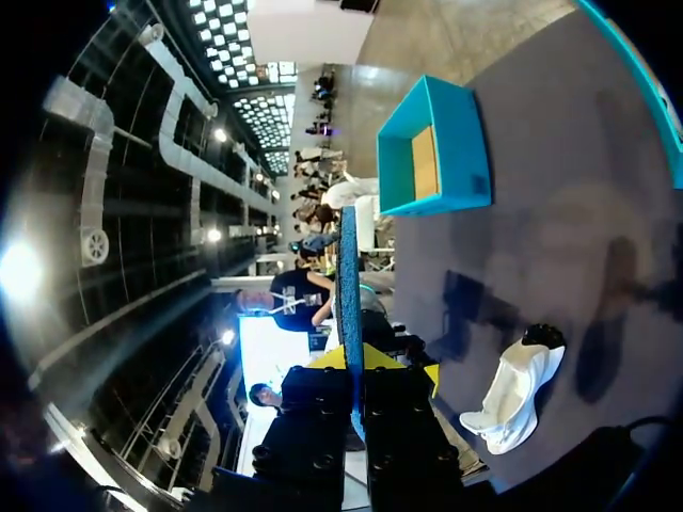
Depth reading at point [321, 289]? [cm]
163.2 cm.
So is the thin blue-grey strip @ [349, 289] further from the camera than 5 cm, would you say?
Yes.
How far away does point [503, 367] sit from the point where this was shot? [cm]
29.1 cm.
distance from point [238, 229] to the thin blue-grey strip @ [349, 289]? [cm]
779.3 cm.
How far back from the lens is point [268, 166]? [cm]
696.3 cm.
